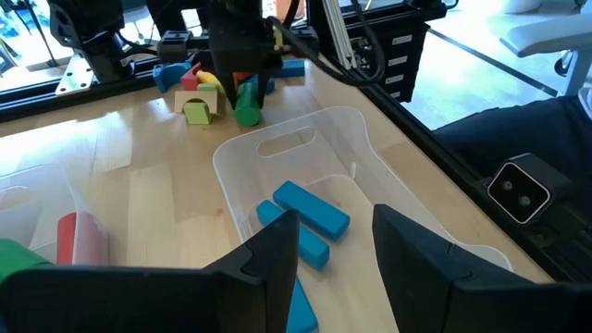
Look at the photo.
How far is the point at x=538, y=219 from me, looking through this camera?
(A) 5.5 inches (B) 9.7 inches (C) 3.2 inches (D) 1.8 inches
(B) 9.7 inches
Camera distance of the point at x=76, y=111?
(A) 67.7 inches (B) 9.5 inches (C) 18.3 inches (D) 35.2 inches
(C) 18.3 inches
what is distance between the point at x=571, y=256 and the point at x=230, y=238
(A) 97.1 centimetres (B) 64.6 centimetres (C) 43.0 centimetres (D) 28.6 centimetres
(D) 28.6 centimetres
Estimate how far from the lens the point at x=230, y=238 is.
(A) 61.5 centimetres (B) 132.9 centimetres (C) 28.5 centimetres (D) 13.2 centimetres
(C) 28.5 centimetres
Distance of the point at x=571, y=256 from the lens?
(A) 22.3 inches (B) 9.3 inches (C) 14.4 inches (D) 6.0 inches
(B) 9.3 inches
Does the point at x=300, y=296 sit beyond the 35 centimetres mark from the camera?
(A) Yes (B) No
(B) No
